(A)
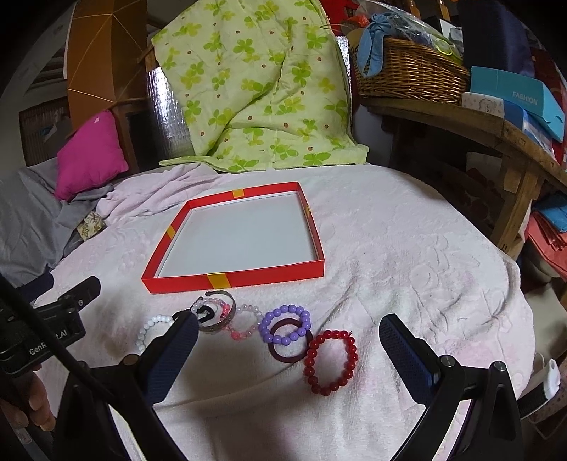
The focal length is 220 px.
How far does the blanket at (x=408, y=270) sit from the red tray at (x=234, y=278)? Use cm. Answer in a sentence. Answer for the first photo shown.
The real-world distance between the red tray at (x=234, y=278) and the blanket at (x=408, y=270) is approximately 24.5cm.
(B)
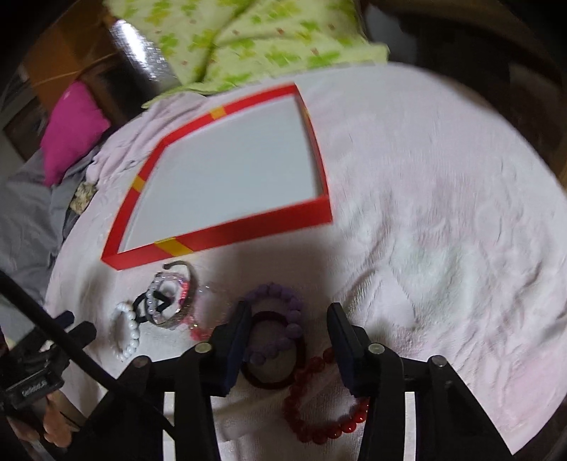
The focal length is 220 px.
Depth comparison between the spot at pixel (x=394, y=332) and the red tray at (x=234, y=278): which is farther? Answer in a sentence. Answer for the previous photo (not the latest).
Of the spot at pixel (x=394, y=332) and the red tray at (x=234, y=278), the one sitting further away is the red tray at (x=234, y=278).
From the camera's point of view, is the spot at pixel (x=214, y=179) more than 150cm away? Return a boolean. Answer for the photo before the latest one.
False
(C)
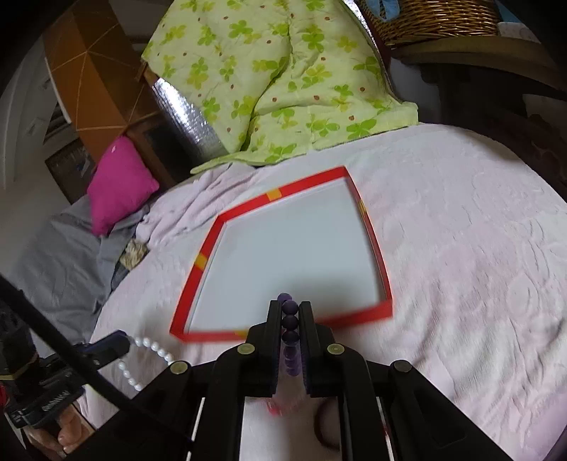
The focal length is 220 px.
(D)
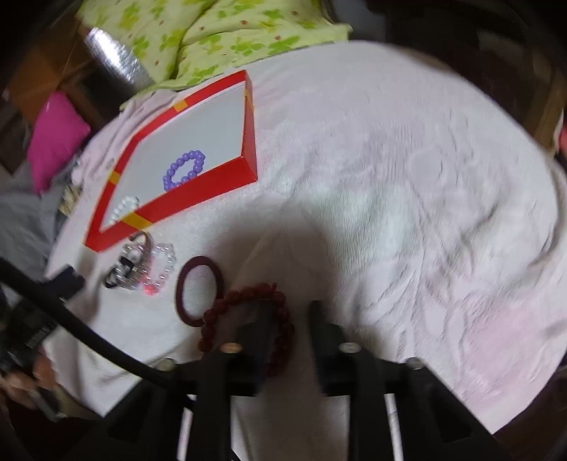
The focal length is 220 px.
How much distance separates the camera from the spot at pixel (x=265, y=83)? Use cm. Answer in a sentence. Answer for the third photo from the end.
The estimated depth of the spot at pixel (x=265, y=83) from the camera is 41.6cm.
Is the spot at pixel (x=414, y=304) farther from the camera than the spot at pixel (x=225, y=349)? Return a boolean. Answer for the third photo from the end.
True
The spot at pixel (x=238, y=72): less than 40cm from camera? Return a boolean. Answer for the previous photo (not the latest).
False
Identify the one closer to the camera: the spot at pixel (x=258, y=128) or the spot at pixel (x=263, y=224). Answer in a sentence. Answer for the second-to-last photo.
Between the spot at pixel (x=263, y=224) and the spot at pixel (x=258, y=128), the nearer to the camera turns out to be the spot at pixel (x=263, y=224).
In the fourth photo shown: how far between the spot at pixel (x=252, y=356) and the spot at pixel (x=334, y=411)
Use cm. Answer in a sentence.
Taking depth into account, the spot at pixel (x=252, y=356) and the spot at pixel (x=334, y=411) are 6.6cm apart.
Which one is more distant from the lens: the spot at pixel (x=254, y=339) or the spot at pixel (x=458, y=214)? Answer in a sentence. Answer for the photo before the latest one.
Of the spot at pixel (x=254, y=339) and the spot at pixel (x=458, y=214), the more distant from the viewpoint is the spot at pixel (x=458, y=214).
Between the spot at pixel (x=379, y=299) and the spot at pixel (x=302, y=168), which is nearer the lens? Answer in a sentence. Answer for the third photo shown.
When the spot at pixel (x=302, y=168) and the spot at pixel (x=379, y=299) are compared by distance to the camera, the closer is the spot at pixel (x=379, y=299).
